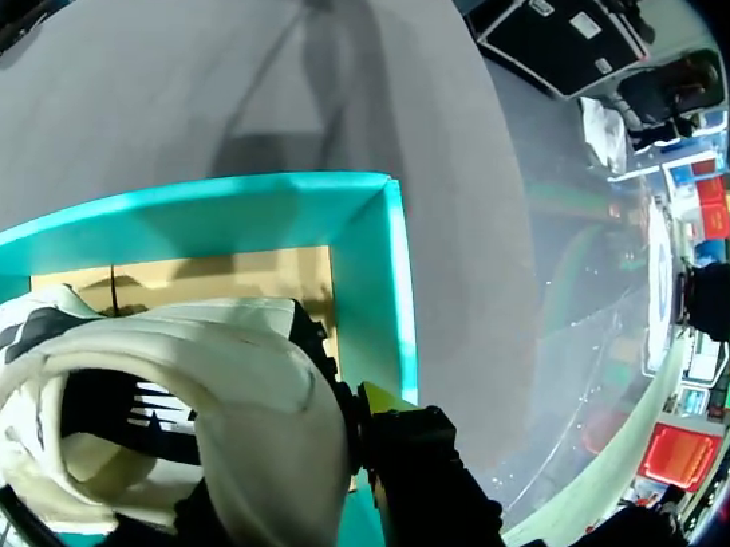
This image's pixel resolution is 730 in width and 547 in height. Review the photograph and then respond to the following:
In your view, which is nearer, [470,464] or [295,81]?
[295,81]

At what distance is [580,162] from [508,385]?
2.320 m

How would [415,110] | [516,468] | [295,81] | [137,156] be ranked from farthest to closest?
1. [516,468]
2. [415,110]
3. [295,81]
4. [137,156]

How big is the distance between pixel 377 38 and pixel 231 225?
0.339 m

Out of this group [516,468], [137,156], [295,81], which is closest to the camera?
[137,156]

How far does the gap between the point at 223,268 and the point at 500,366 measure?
0.340 meters

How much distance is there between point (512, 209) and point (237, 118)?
350mm

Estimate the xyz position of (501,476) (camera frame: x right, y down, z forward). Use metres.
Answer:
(0.883, 1.258, 1.288)

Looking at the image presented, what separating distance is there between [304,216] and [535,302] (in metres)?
0.345

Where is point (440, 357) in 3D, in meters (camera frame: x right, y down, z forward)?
(0.083, 0.091, 0.295)

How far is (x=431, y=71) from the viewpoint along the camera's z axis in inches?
12.29

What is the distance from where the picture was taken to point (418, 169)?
0.295 metres

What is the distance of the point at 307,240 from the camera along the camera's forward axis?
0.223 meters

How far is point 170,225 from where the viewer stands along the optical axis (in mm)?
127

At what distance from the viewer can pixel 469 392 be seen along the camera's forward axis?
30.8cm

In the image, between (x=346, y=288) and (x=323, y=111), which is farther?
(x=323, y=111)

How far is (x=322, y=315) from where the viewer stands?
0.252 metres

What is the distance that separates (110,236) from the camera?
0.377 feet

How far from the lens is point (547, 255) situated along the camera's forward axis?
1410mm

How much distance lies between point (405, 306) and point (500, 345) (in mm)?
261

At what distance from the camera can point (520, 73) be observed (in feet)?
4.898

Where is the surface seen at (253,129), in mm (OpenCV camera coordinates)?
(-108, -144, 241)
